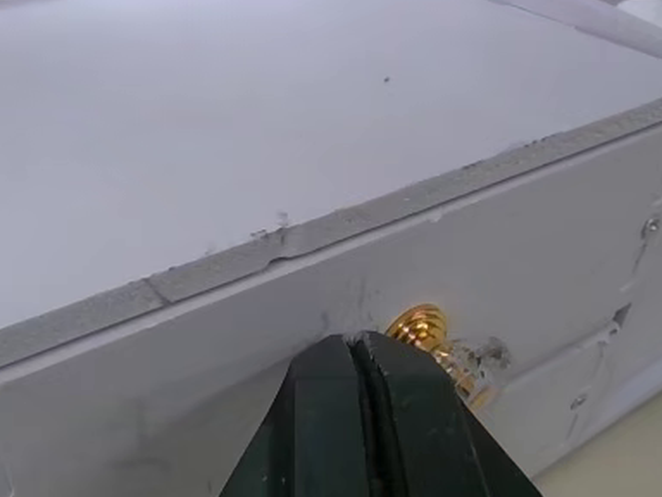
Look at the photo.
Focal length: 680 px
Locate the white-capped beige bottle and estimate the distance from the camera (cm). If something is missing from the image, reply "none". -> none
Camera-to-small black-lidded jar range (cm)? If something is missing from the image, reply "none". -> none
